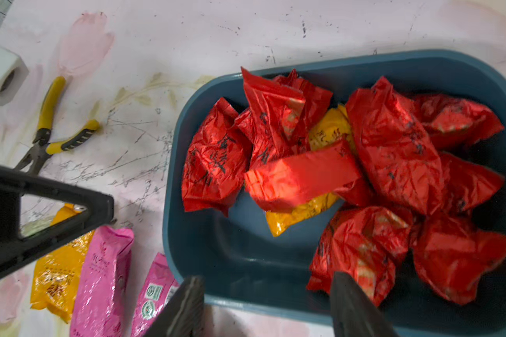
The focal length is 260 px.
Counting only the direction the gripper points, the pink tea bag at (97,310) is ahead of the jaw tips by 88 millimeters.
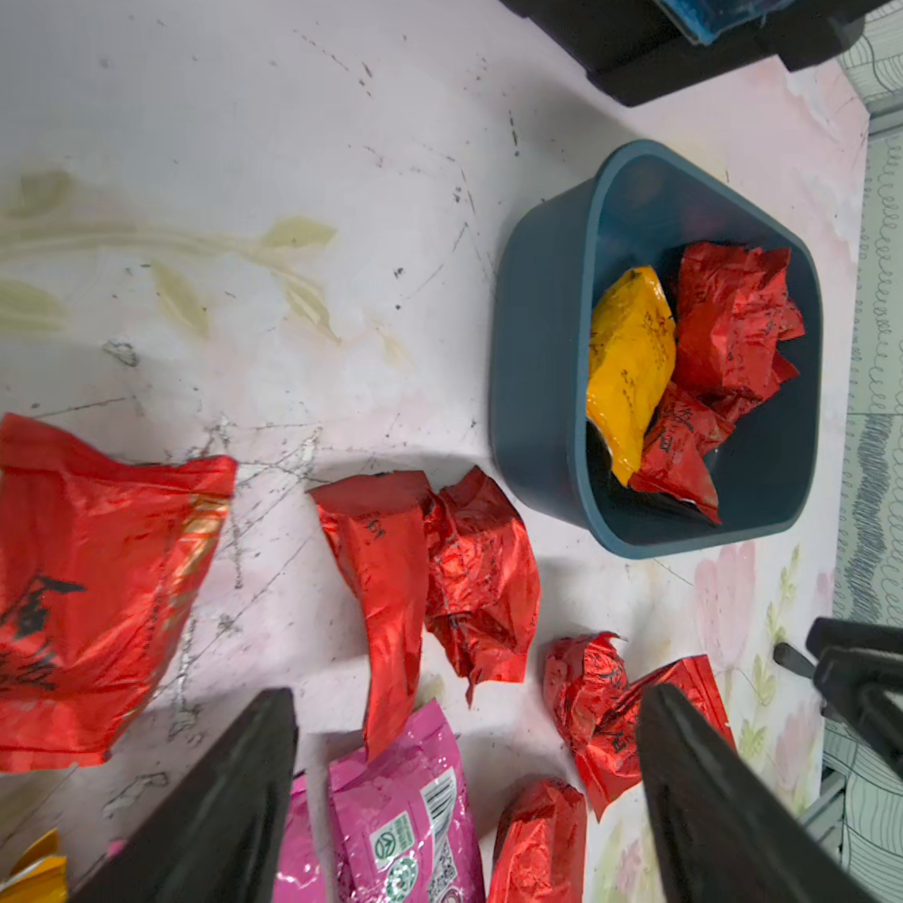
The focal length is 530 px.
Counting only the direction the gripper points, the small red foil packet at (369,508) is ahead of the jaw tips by 95 millimeters.
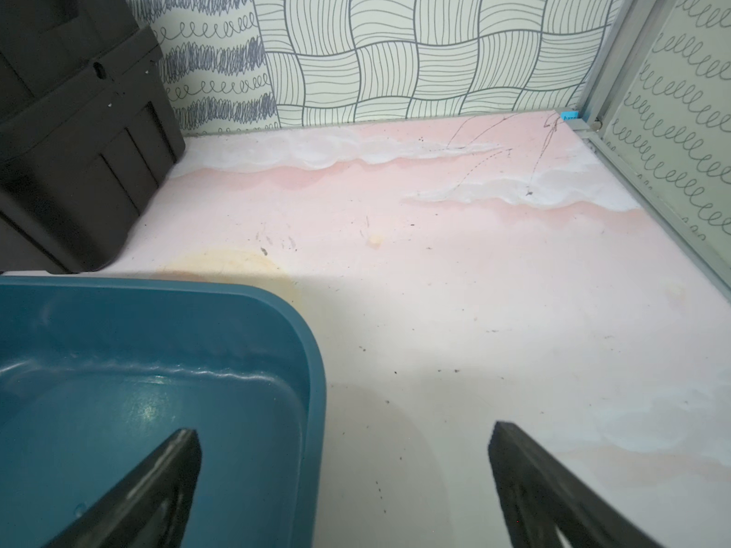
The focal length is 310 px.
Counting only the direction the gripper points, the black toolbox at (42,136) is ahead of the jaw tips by 132 millimeters.
